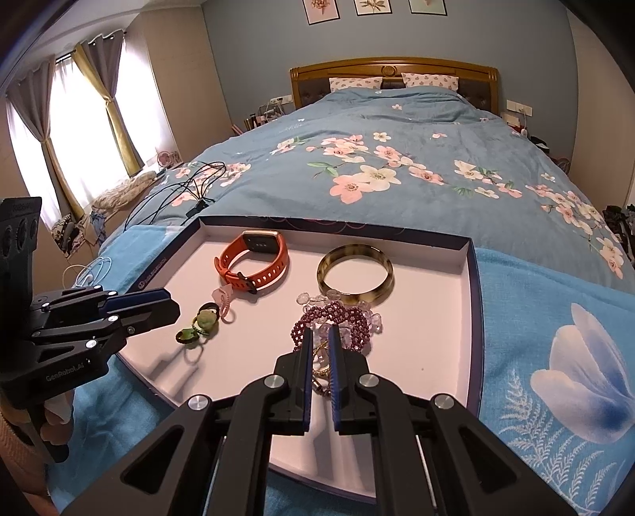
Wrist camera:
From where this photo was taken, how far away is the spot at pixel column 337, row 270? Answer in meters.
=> 0.21
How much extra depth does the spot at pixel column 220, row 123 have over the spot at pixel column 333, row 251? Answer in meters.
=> 2.01
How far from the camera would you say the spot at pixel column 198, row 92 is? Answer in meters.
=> 1.79
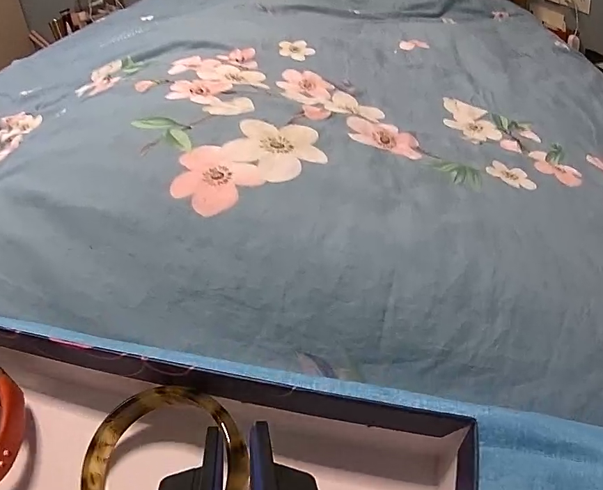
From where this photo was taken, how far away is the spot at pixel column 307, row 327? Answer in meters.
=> 0.29
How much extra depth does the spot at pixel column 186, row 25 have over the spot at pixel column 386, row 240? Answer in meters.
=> 0.45
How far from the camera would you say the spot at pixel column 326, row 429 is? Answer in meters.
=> 0.13
